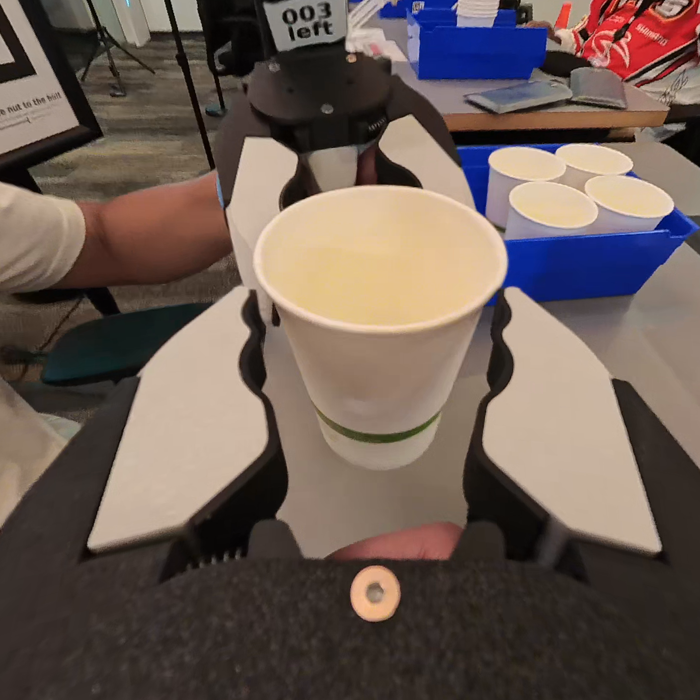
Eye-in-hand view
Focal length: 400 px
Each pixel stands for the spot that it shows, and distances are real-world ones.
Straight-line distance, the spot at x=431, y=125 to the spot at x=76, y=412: one hundred thirty-nine centimetres.
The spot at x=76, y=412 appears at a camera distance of one hundred twenty-six centimetres.
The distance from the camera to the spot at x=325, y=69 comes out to twenty centimetres.
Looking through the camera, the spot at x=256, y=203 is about seventeen centimetres away.
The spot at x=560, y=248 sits thirty-eight centimetres from the camera.
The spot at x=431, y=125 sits nineteen centimetres from the camera.
